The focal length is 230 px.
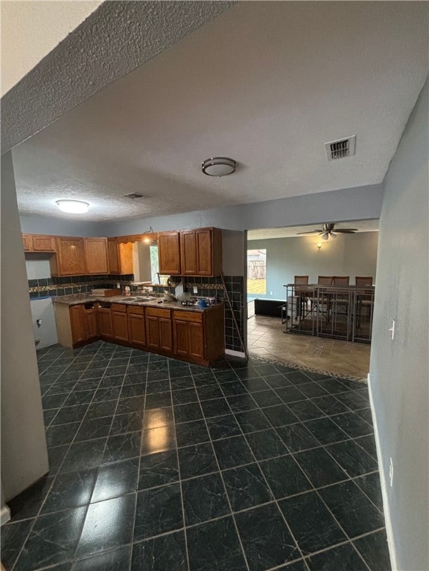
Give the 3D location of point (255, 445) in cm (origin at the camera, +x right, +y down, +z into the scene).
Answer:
(36, 144, 203)

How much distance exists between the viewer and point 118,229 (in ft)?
16.9

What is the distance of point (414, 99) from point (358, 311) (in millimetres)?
5177

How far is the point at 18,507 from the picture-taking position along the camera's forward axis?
1.55m

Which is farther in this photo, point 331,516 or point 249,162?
point 249,162

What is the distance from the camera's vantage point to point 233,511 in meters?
1.50

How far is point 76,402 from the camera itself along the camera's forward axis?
105 inches

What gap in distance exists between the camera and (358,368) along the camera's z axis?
137 inches

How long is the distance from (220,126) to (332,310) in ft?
16.3

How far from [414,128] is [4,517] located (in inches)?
135

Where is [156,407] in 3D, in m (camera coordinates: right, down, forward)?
(-0.67, 1.39, 2.58)

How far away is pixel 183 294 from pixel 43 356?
2678 mm

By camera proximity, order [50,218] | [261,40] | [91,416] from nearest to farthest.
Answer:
[261,40] < [91,416] < [50,218]

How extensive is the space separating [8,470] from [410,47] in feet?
10.7

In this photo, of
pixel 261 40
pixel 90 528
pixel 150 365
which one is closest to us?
pixel 261 40

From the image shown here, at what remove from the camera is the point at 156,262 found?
5148 mm

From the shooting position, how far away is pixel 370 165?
2.10m

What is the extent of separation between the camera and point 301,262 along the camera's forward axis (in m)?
8.69

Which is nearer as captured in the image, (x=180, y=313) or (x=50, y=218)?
(x=180, y=313)

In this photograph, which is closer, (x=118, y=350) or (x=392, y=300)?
(x=392, y=300)

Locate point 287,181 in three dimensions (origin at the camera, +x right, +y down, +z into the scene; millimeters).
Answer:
(814, -1165, 2527)

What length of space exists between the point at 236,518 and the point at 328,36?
2.57 metres

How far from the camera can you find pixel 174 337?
375cm
